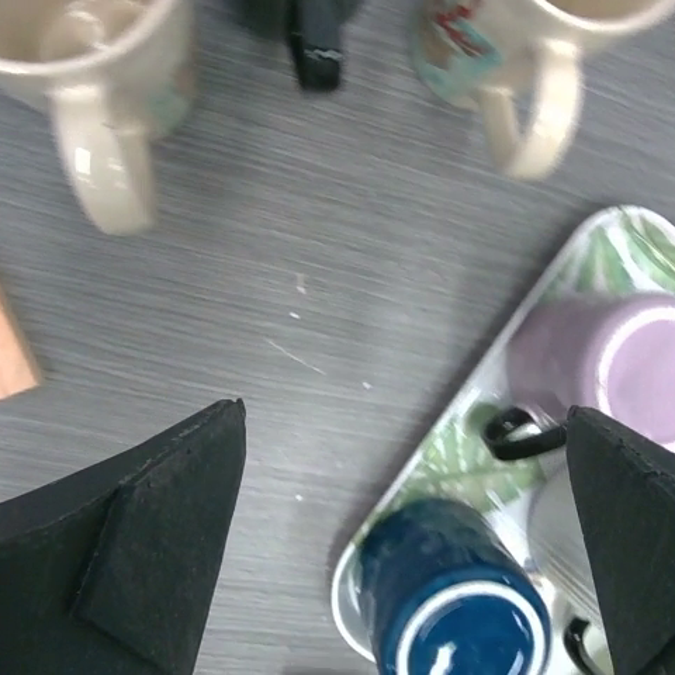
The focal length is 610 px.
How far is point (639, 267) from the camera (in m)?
0.375
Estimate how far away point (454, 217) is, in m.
0.348
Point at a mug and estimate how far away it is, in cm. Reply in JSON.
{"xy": [89, 59], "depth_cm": 17.8}
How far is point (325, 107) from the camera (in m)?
0.327
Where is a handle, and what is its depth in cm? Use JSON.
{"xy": [101, 139], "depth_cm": 19.2}
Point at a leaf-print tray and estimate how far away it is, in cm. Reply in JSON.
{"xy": [627, 253], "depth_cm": 37.3}
